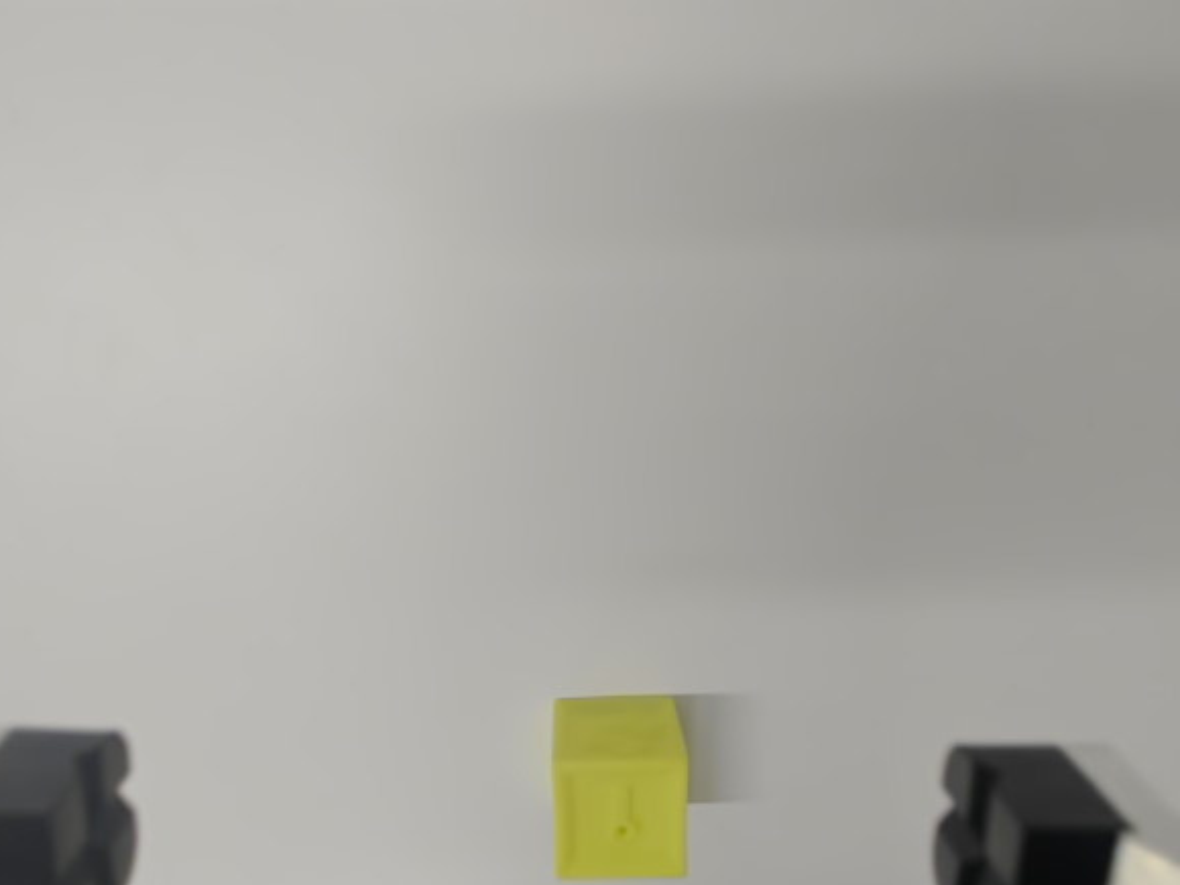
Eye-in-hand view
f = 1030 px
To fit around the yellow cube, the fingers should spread 5.2 centimetres.
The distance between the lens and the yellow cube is 41.2 centimetres.
